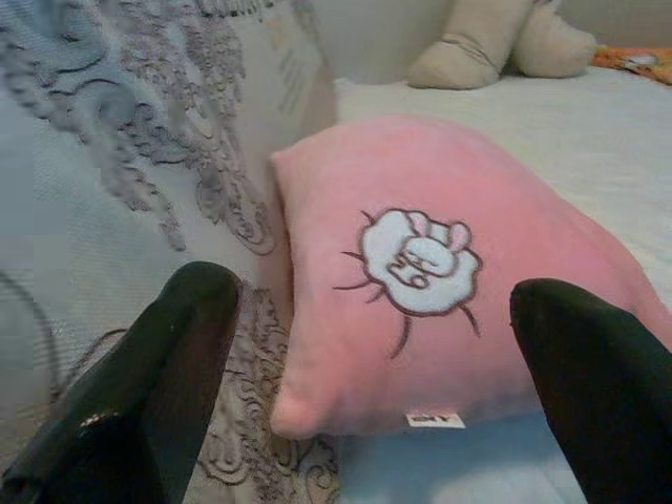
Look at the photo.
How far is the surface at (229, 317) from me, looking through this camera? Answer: about 9.5 centimeters
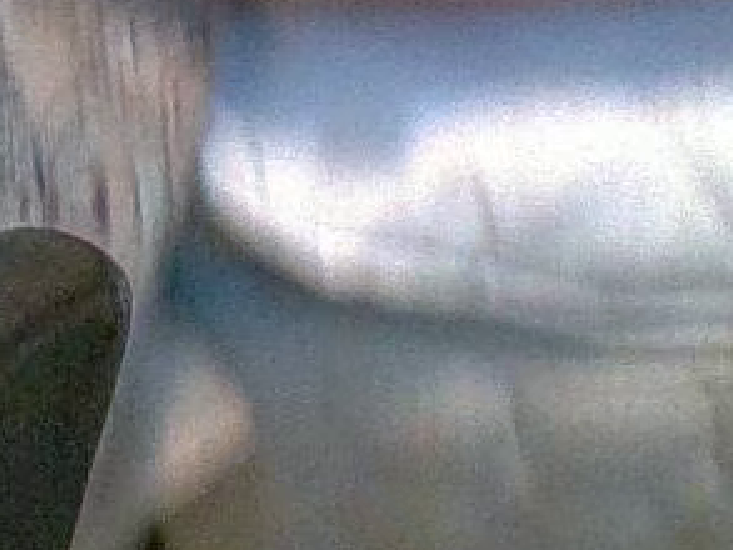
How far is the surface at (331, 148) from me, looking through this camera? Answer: about 32.9 centimeters
